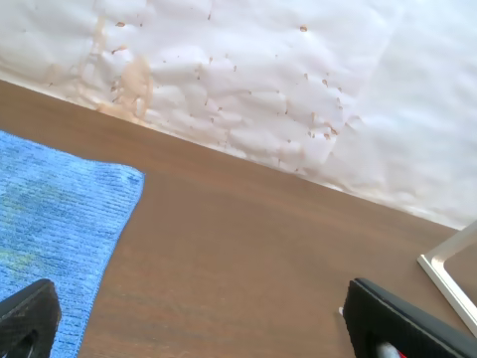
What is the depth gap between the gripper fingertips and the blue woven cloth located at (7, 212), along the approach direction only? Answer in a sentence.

The approach-axis offset between the TCP and the blue woven cloth is 0.190 metres.

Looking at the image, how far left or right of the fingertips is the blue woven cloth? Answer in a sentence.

The sideways correction needed to align the end effector with the blue woven cloth is 0.199 metres to the left.

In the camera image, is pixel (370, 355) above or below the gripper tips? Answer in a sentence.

Pixel (370, 355) appears below the gripper tips in the camera image.

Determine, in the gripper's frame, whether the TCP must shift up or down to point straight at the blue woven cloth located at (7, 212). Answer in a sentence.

For pointing at the blue woven cloth located at (7, 212), the required vertical shift in the gripper's frame is down.

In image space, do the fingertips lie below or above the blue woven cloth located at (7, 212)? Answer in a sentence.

The fingertips appear below the blue woven cloth located at (7, 212) in the shot.

